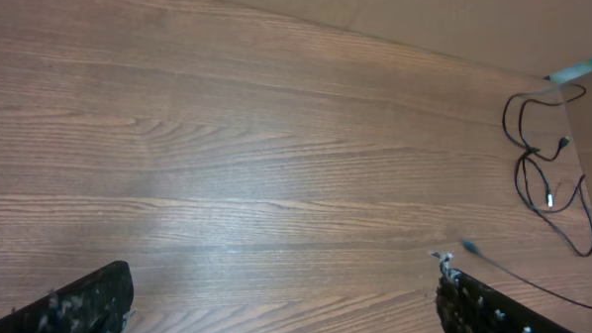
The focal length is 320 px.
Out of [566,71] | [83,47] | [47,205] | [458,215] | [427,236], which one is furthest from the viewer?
[566,71]

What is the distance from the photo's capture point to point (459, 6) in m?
0.656

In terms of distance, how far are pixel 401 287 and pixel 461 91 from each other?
0.508m

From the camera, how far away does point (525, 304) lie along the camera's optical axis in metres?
0.707

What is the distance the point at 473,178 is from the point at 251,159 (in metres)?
0.521

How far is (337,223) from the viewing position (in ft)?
1.906

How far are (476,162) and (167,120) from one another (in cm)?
68.1

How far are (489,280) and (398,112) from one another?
0.407m

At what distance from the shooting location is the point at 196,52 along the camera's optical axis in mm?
559

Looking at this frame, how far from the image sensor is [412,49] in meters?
0.773

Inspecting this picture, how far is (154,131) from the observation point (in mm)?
499

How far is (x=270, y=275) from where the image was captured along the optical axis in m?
0.513

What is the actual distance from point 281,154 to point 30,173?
0.367 m

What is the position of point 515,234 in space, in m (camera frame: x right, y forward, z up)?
(0.508, 0.750, -0.157)

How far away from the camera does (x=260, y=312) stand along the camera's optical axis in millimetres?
494

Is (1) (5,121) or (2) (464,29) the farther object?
(2) (464,29)

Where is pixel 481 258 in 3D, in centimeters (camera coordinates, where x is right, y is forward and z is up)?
(39.7, 69.2, -19.6)

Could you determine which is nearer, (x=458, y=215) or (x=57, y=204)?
(x=57, y=204)

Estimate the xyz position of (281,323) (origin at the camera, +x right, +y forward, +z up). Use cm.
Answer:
(-2.3, 50.1, -24.6)

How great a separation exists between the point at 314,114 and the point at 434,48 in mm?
393

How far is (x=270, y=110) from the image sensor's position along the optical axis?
0.587 metres

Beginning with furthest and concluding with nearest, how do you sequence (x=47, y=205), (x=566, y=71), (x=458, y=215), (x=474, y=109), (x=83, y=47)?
(x=566, y=71)
(x=474, y=109)
(x=458, y=215)
(x=83, y=47)
(x=47, y=205)

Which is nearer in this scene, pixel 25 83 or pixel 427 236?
pixel 25 83
